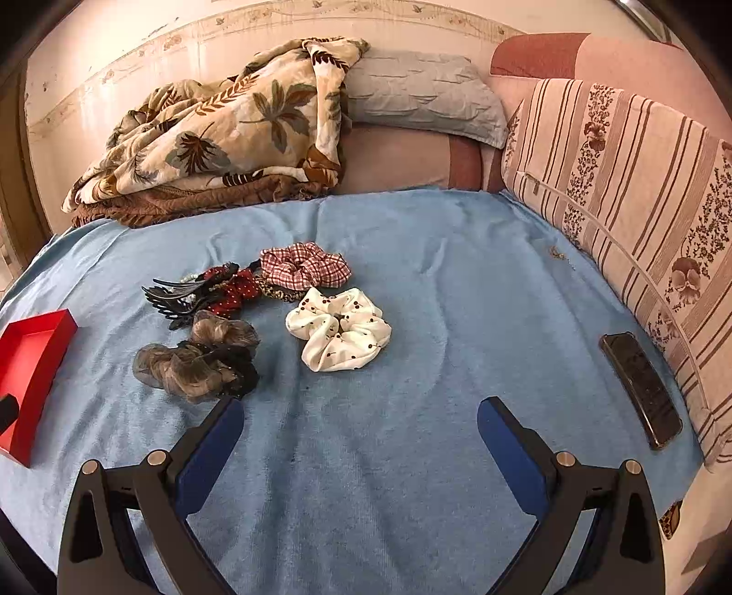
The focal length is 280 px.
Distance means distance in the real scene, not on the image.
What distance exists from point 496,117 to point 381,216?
1.264 feet

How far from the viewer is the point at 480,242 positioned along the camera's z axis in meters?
0.399

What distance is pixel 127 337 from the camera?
249mm

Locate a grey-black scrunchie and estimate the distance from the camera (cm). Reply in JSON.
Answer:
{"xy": [197, 362], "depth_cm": 16.9}

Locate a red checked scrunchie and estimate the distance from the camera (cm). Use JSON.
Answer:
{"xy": [304, 266], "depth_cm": 28.1}

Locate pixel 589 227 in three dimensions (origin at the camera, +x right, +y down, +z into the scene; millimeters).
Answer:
(381, -147, 336)

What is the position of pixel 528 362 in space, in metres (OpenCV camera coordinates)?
(0.163, 0.045, 0.237)

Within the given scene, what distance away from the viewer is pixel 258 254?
36.9 cm

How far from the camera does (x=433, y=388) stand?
0.222m

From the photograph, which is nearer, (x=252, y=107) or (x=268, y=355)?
(x=268, y=355)

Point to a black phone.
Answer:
(641,389)

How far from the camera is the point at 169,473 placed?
5.5 cm

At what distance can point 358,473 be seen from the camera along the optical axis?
170 mm

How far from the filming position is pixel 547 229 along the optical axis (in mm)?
446

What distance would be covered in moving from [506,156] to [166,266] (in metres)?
0.716

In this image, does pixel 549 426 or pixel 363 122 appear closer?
pixel 549 426

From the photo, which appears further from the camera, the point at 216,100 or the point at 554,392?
the point at 216,100

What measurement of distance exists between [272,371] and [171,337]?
0.135 metres

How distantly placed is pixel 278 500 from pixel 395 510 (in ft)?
0.252

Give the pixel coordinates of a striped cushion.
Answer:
(641, 183)

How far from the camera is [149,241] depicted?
0.421m

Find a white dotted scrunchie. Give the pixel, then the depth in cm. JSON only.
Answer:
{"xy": [341, 337], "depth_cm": 23.4}
